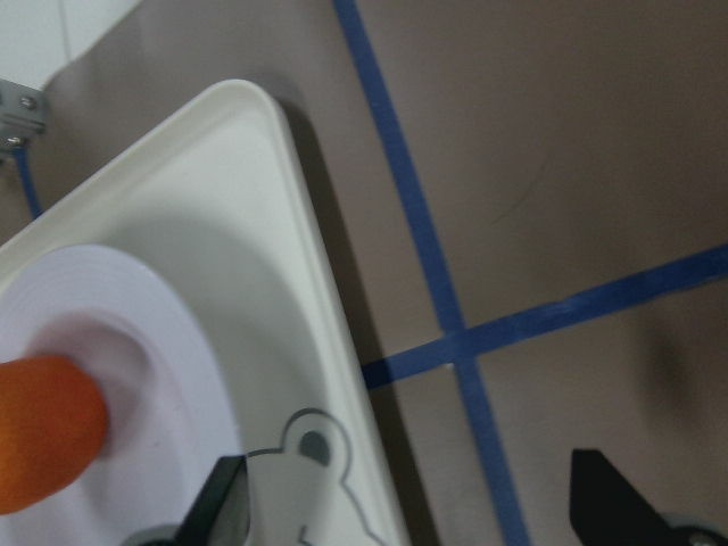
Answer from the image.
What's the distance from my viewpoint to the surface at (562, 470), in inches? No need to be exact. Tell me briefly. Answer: From the viewpoint of this photo, the surface at (562, 470) is 7 in away.
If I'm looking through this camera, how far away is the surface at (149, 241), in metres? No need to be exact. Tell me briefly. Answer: The surface at (149, 241) is at a depth of 0.27 m.
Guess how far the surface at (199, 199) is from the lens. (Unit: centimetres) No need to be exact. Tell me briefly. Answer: The surface at (199, 199) sits 25 cm from the camera.
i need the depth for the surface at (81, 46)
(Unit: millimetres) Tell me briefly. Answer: The surface at (81, 46) has a depth from the camera of 298 mm.
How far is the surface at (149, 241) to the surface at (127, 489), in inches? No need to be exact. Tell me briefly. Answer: The distance of the surface at (149, 241) from the surface at (127, 489) is about 5 in.
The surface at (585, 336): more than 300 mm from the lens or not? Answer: No
